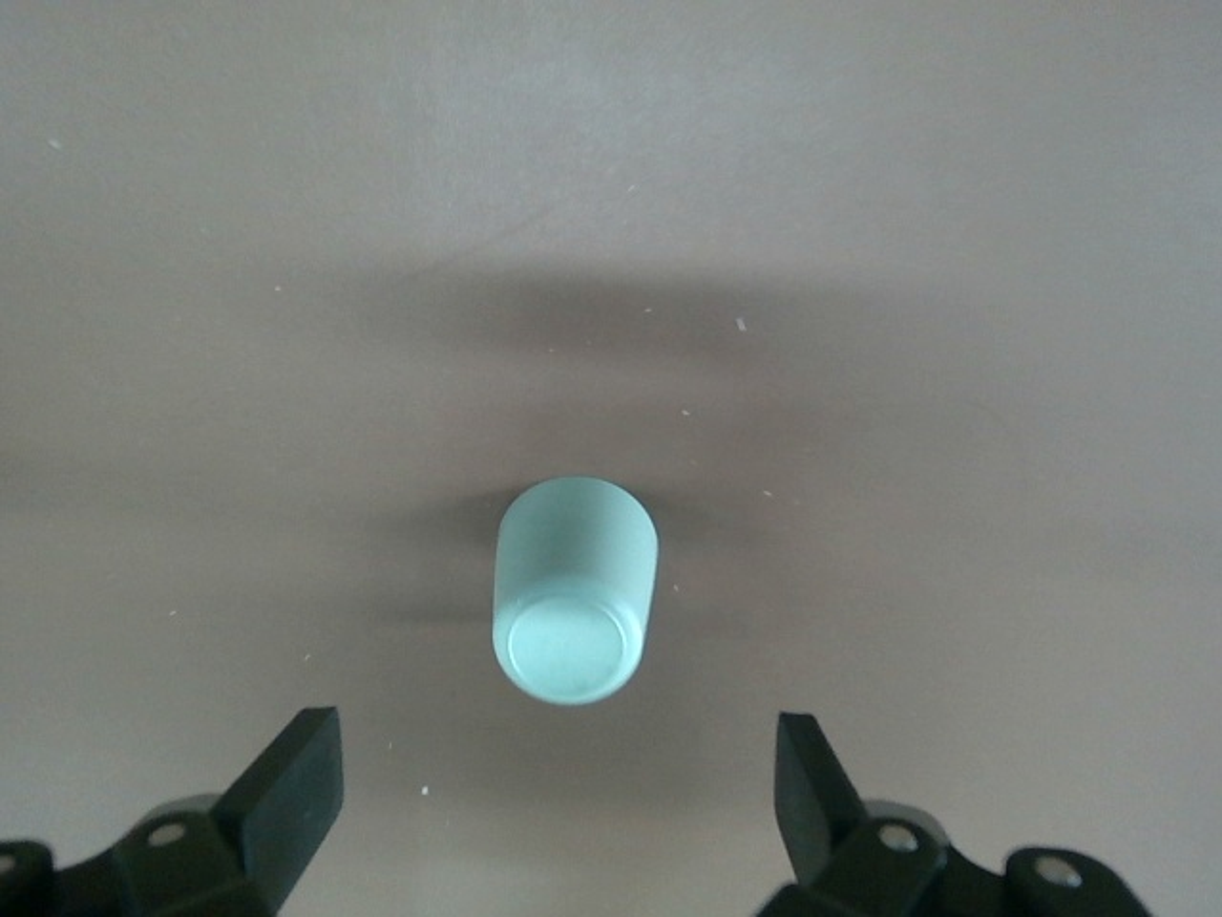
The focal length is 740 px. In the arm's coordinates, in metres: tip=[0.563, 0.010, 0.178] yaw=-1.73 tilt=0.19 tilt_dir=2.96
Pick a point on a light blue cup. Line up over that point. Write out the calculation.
Light blue cup: at (579, 539)
Going straight down, the gripper lands at: (588, 470)
Offset right in the picture ≈ -0.003 m
Offset up in the picture ≈ -0.013 m
Picture right, in the arm's axes = (cos(yaw), sin(yaw)) = (cos(-1.73), sin(-1.73)) = (-0.159, -0.987)
Picture up, in the arm's axes = (-sin(yaw), cos(yaw)) = (0.987, -0.159)
Move = offset right · picture right + offset up · picture up = -0.003 · (-0.159, -0.987) + (-0.013) · (0.987, -0.159) = (-0.012, 0.005) m
New position = tip + move = (0.563, 0.010) + (-0.012, 0.005) = (0.551, 0.015) m
Distance to move = √((-0.012)² + 0.005²) = 0.013 m
Already lined up (within 0.02 m)? 0.013 < 0.02, so yes
